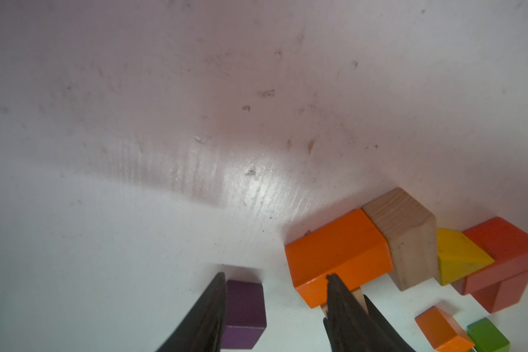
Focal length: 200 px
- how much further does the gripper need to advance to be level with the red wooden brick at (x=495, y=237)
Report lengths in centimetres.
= 5
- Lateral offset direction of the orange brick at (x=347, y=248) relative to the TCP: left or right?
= right
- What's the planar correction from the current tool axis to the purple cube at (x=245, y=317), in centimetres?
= 2 left, 5 down
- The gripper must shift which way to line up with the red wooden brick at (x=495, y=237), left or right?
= right
